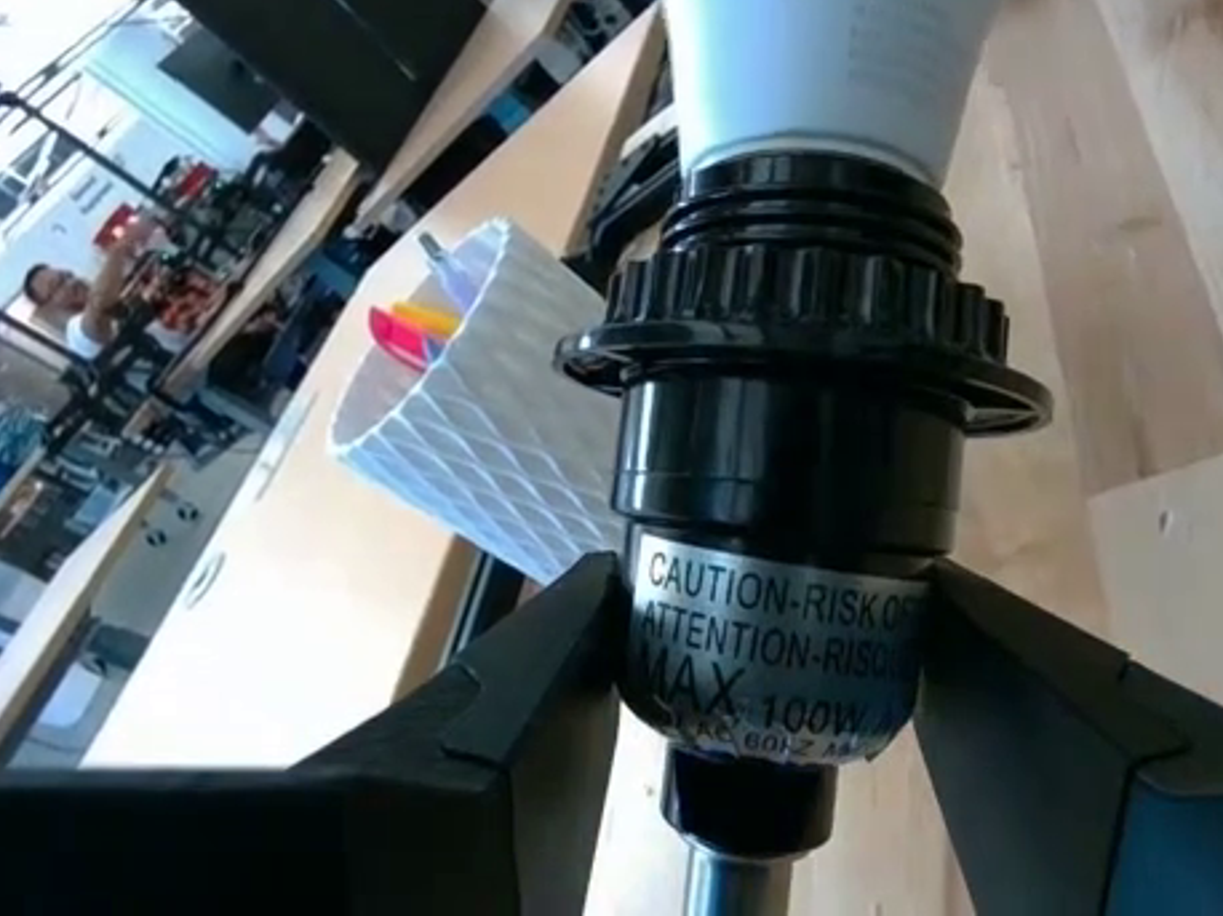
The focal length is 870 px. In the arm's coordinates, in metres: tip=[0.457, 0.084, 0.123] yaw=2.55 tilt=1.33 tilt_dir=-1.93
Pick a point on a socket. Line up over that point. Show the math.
Socket: at (802, 463)
Spot straight below the gripper: (1191, 912)
Error right in the image ≈ 0.022 m (measured parallel to the ground, though from here the point appears left of the landing spot)
Error up in the image ≈ -0.013 m (measured parallel to the ground, though from here the point appears above the landing spot)
Image right, in the arm's axes = (cos(yaw), sin(yaw)) = (cos(2.55), sin(2.55)) = (-0.830, 0.558)
Image up, in the arm's axes = (-sin(yaw), cos(yaw)) = (-0.558, -0.830)
Move = error right · image right + error up · image up = 0.022 · (-0.830, 0.558) + (-0.013) · (-0.558, -0.830) = (-0.011, 0.023) m
New position = tip + move = (0.457, 0.084) + (-0.011, 0.023) = (0.446, 0.107) m
Length of the move = √((-0.011)² + 0.023²) = 0.025 m
Lined up already (within 0.02 m)? 0.025 ≥ 0.02, so no
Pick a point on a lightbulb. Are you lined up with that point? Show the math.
Lightbulb: at (829, 52)
Spot straight below the gripper: (1191, 912)
Error right in the image ≈ 0.043 m (measured parallel to the ground, though from here the point appears left of the landing spot)
Error up in the image ≈ 0.016 m
Image right, in the arm's axes = (cos(yaw), sin(yaw)) = (cos(2.55), sin(2.55)) = (-0.830, 0.558)
Image up, in the arm's axes = (-sin(yaw), cos(yaw)) = (-0.558, -0.830)
Move = error right · image right + error up · image up = 0.043 · (-0.830, 0.558) + 0.016 · (-0.558, -0.830) = (-0.045, 0.011) m
New position = tip + move = (0.457, 0.084) + (-0.045, 0.011) = (0.412, 0.095) m
Length of the move = √((-0.045)² + 0.011²) = 0.046 m
Lined up (within 0.02 m)? 0.046 ≥ 0.02, so no
